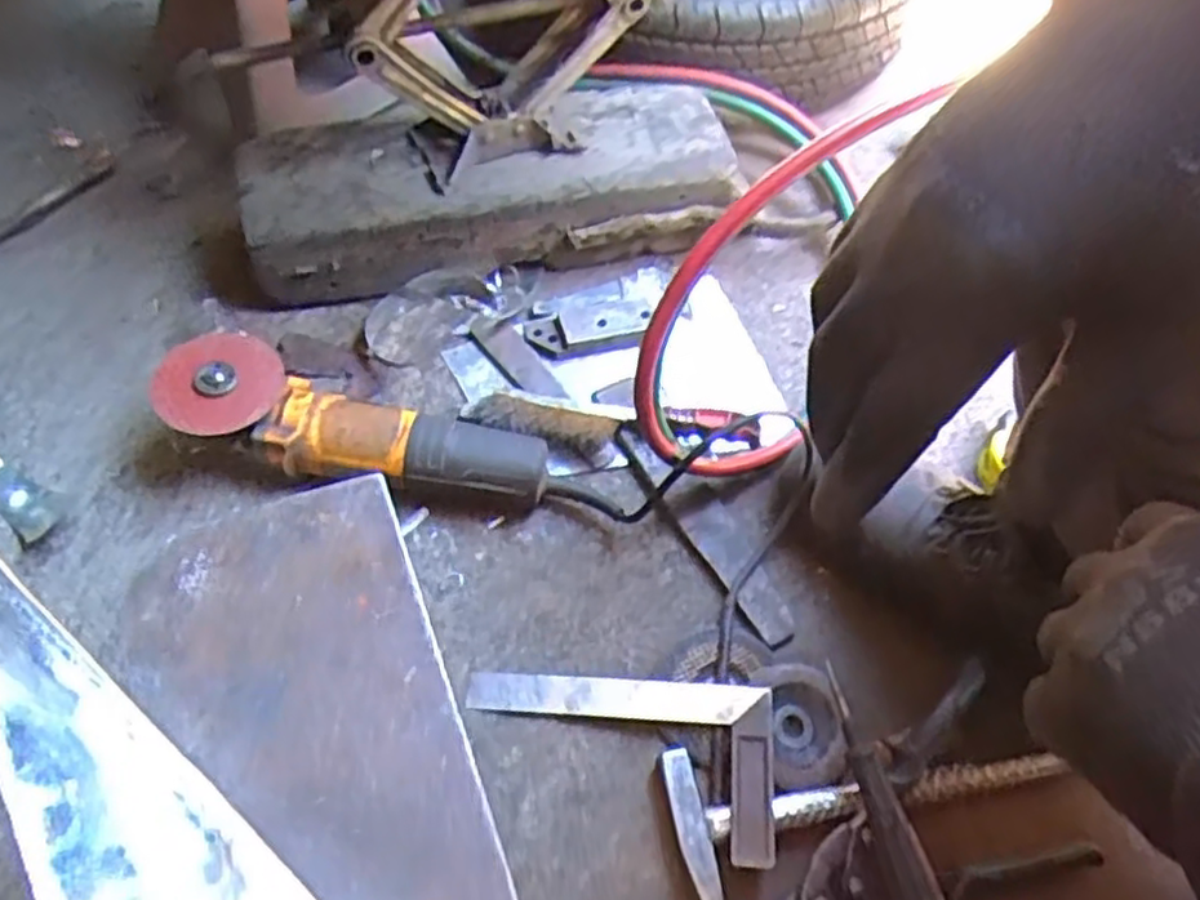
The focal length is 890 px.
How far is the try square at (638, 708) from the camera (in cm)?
58.2
